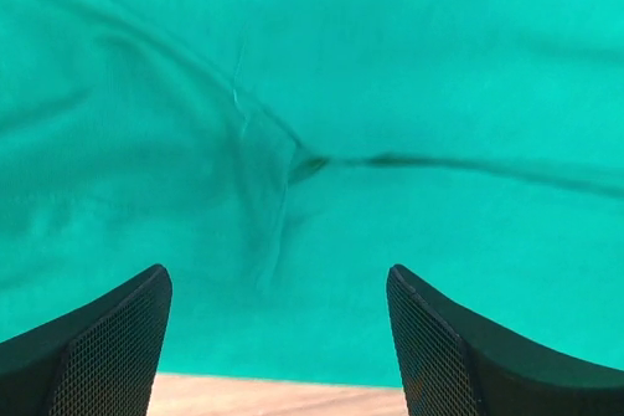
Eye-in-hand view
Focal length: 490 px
Prompt: Along the approach direction, how far must the gripper still advance to reach the green cloth seen at (x=417, y=73)?
Response: 10 cm.

Prompt: In which direction and by how much should the end effector translate sideways to align with the green cloth seen at (x=417, y=73)?
Response: Right by 6 cm.

